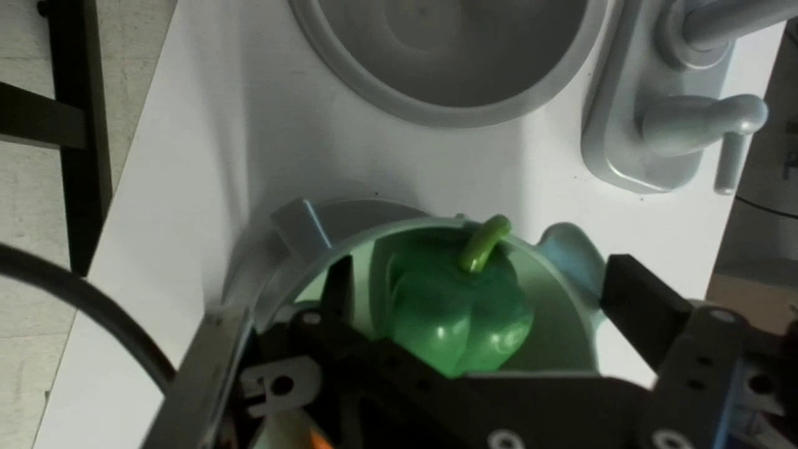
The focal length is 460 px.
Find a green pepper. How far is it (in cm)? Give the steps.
Position in the image: (461, 313)
Endpoints: (388, 320), (519, 286)
Size in pixels = sqrt((519 - 388)^2 + (320 - 286)^2) = 135 px
Real size: about 4.3 cm
Distance = focal length * real size / size in pixels = 460 * 4.3 / 135 = 14.7 cm
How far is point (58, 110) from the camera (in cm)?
82.9
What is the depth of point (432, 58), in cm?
22.9
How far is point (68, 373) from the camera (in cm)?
19.6
